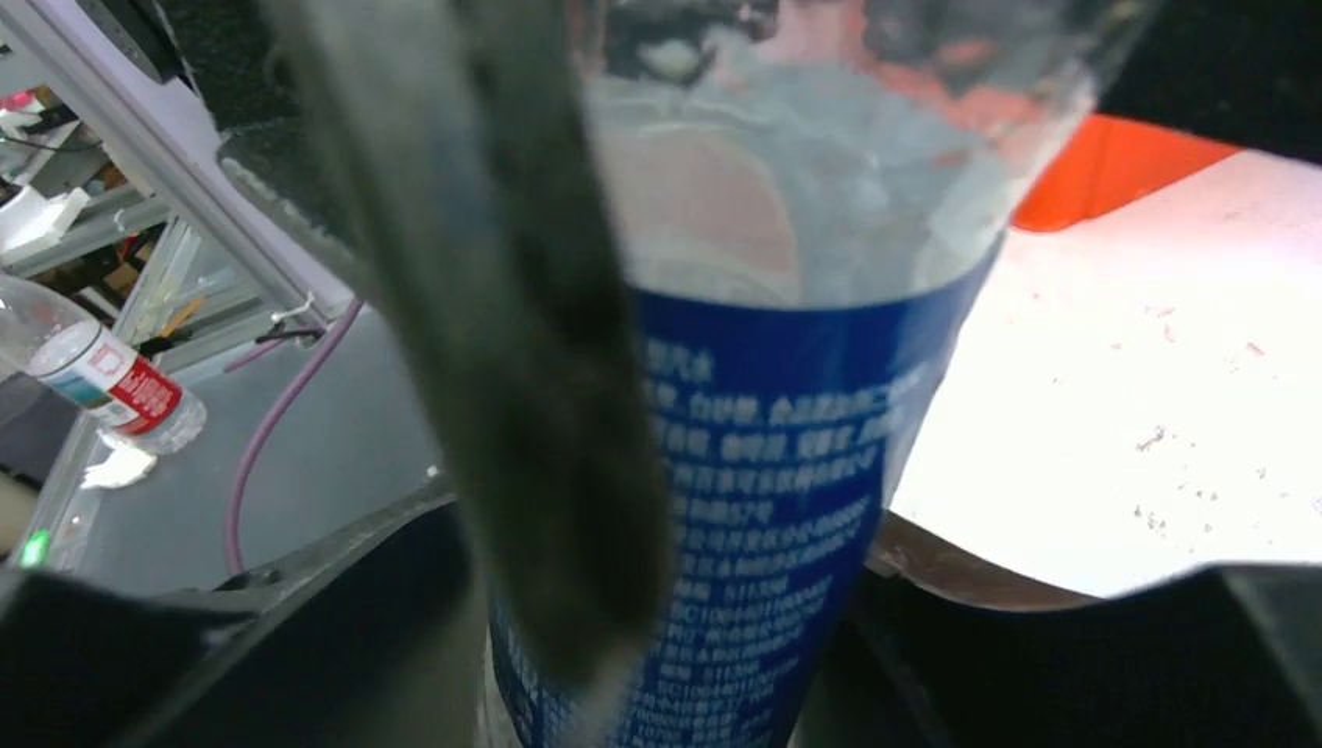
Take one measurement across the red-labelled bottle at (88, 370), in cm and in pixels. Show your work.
Actual size ≈ 6.4 cm
Endpoints: (69, 399), (113, 333)
Size in pixels = √((113 − 69)² + (399 − 333)²) = 79 px
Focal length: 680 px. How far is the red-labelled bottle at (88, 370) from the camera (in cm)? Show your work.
Distance from the camera = focal length × actual size / size in pixels = 680 × 6.4 / 79 = 55.1 cm
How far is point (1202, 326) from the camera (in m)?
0.422
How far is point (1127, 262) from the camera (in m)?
0.470
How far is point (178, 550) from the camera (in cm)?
55.6
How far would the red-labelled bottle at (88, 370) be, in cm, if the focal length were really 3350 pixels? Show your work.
Distance from the camera = focal length × actual size / size in pixels = 3350 × 6.4 / 79 = 271.4 cm
